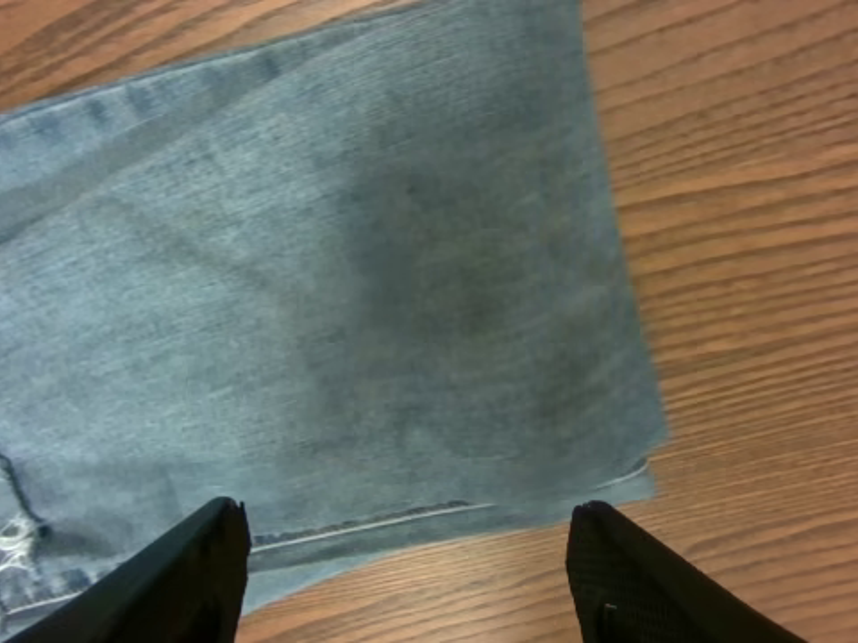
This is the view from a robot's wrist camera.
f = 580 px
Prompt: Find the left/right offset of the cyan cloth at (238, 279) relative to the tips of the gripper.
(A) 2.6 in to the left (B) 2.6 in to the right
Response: (A)

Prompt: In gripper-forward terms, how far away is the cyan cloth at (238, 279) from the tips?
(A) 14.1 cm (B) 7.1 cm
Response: (A)

